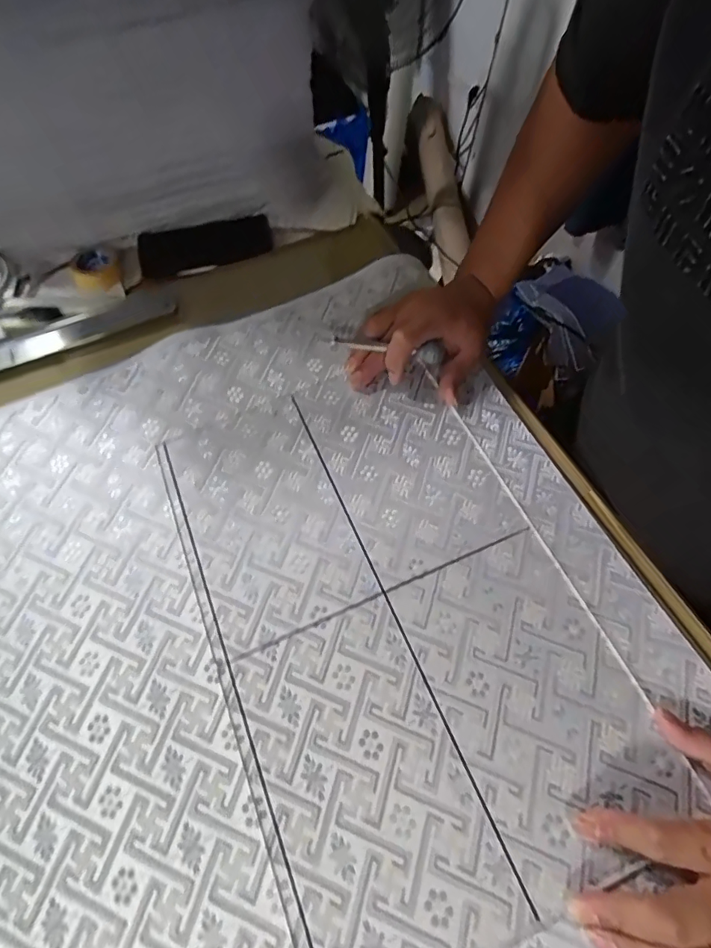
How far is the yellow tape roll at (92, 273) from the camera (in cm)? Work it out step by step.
Edge pixels: (70, 270), (120, 270)
Actual size ≈ 5.8 cm
Size in pixels = 120 - 70 = 50 px
Focal length ≈ 490 px
Distance = focal length · actual size / size in pixels = 490 · 5.8 / 50 = 56.8 cm
